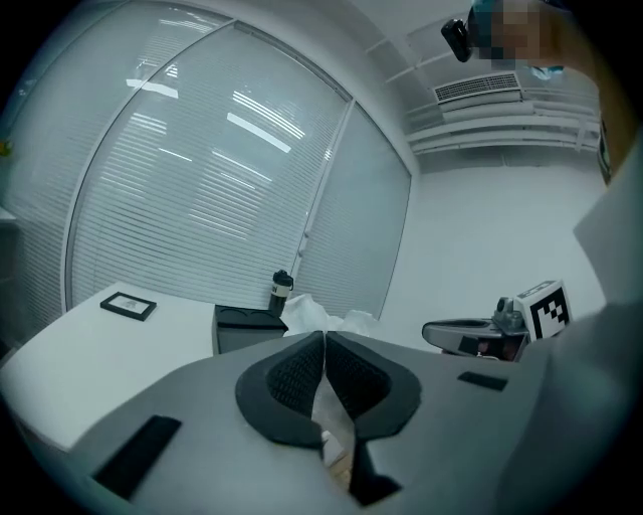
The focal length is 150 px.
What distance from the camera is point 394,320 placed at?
1.281m

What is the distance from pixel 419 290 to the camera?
122.6 cm

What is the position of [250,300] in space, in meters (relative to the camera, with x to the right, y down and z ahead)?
(-0.324, 0.196, 0.636)

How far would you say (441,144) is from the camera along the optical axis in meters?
1.166

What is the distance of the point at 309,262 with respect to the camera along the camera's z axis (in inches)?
32.00

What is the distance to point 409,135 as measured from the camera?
4.239 feet

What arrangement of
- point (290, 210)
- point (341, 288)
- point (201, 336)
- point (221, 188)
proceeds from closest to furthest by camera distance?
point (201, 336) → point (221, 188) → point (290, 210) → point (341, 288)

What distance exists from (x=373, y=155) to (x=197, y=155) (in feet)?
3.791

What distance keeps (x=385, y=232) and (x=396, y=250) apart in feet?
0.959

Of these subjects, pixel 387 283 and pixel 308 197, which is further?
pixel 387 283

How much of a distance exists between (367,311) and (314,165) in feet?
3.748

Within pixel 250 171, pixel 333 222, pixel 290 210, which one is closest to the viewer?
pixel 250 171

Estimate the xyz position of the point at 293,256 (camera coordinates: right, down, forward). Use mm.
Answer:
(-141, -1, 747)

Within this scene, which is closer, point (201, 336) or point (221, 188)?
point (201, 336)

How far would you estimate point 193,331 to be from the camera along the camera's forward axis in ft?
1.094

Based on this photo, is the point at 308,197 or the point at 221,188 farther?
the point at 308,197

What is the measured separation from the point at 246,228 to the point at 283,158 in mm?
379

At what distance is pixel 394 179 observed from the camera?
1.250 meters

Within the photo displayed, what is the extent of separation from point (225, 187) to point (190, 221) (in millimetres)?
189

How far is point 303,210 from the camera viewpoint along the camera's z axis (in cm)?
74.6

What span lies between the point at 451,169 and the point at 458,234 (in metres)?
0.909

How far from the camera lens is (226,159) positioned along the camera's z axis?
489 millimetres

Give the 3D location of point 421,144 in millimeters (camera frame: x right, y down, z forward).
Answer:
(1132, -1289, 1307)
